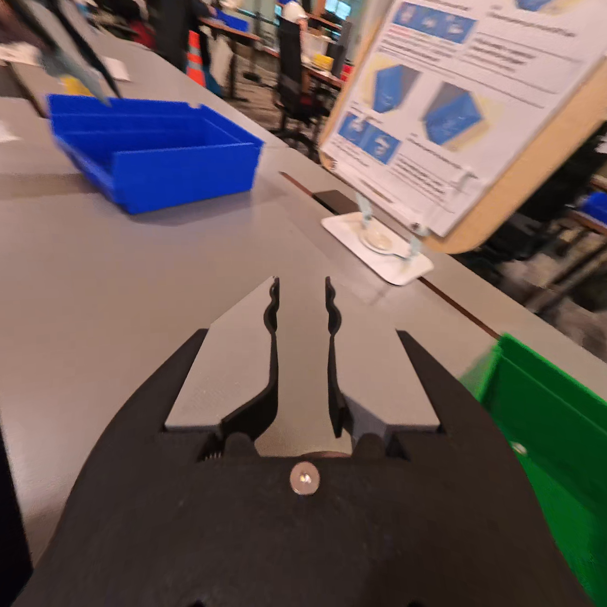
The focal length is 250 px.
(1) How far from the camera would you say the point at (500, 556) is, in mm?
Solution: About 41 millimeters from the camera.
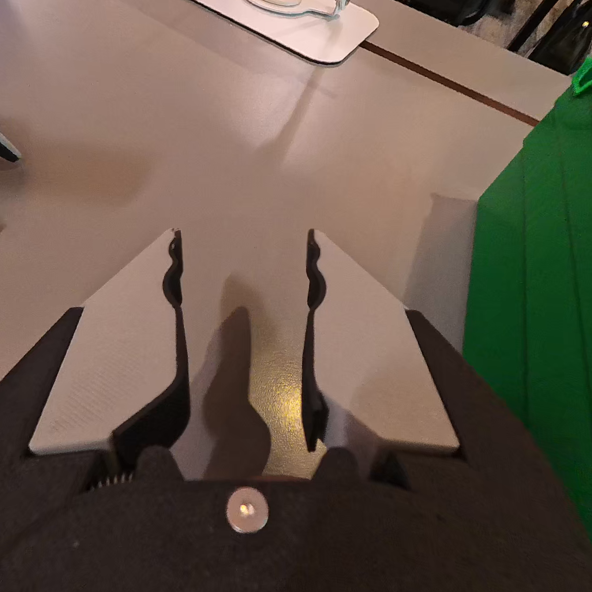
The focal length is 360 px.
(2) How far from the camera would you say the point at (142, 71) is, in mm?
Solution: About 258 millimeters from the camera.
